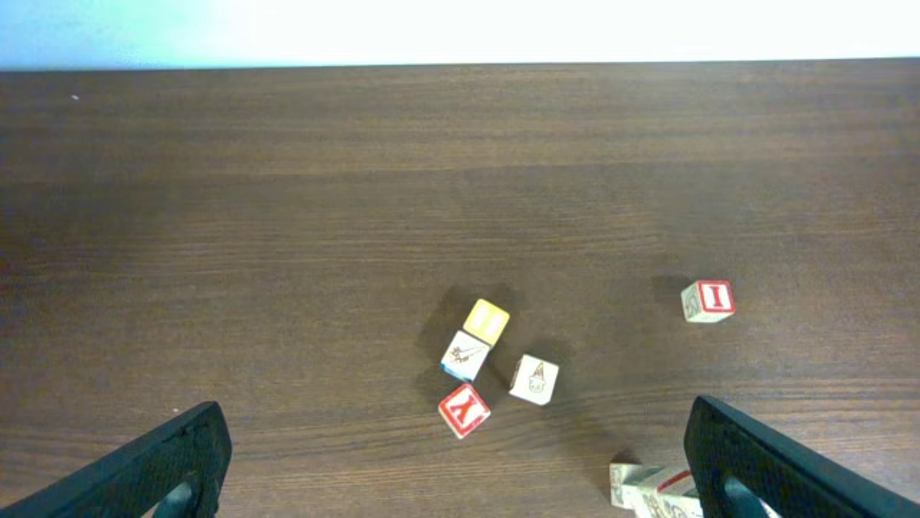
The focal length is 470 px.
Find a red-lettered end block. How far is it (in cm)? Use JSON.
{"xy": [465, 410], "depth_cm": 36.1}
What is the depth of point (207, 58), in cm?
51.4
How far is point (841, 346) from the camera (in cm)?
43.2
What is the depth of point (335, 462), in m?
0.37
